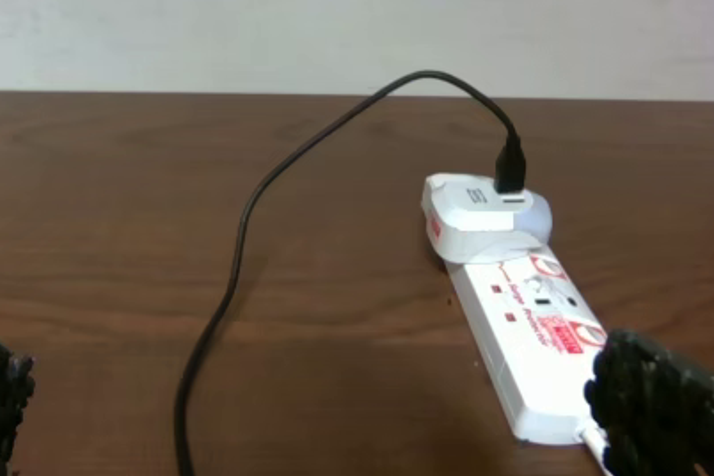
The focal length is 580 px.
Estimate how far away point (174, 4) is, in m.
0.569
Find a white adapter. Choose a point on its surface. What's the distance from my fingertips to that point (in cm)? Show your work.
Where the fingertips would meet: pixel (290, 395), depth ≈ 9.5 cm
White adapter: pixel (535, 327), depth ≈ 29.8 cm
Ahead = object depth - fingertip depth = 29.8 - 9.5 = 20.3 cm
Right of the fingertips ≈ 12.7 cm
Down from the fingertips ≈ 4.0 cm
Distance = sqrt(ahead^2 + right^2 + down^2) = sqrt(20.3^2 + 12.7^2 + 4.0^2) = 24.3 cm
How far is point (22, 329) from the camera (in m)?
0.323
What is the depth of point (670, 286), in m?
0.367
